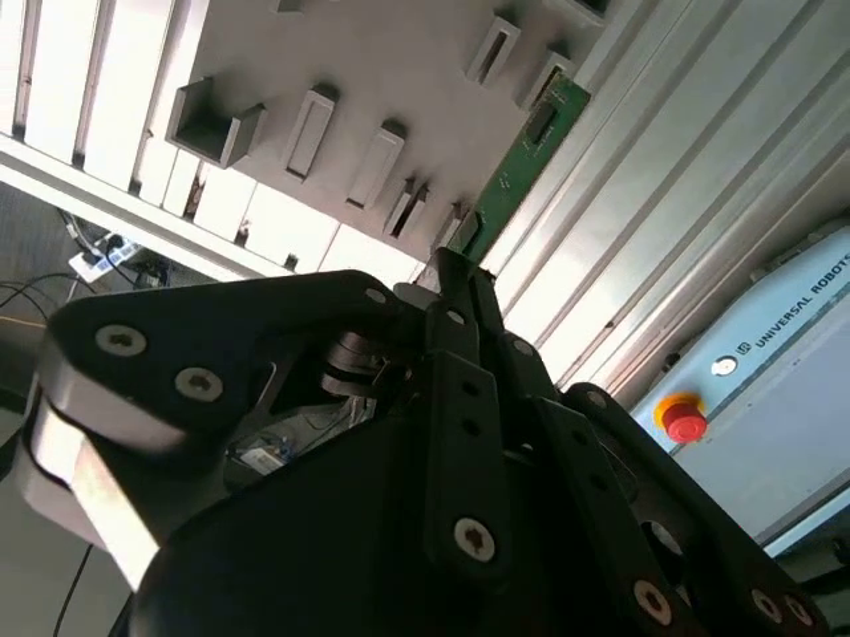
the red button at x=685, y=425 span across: 0.026 m
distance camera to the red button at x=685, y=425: 0.381 m
